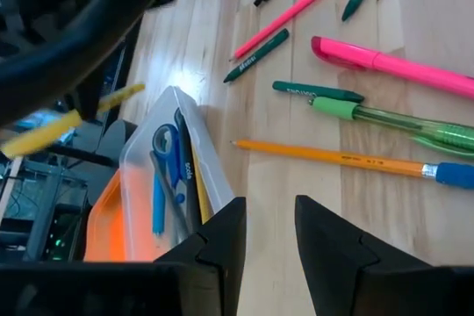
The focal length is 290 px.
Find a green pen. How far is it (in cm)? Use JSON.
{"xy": [282, 36], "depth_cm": 26.1}
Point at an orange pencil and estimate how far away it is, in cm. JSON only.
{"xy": [457, 175], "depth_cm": 13.3}
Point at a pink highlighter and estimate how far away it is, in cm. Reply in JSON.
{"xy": [346, 55], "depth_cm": 19.6}
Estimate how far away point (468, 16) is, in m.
0.156
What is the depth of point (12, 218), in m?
2.772
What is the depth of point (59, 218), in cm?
263.9
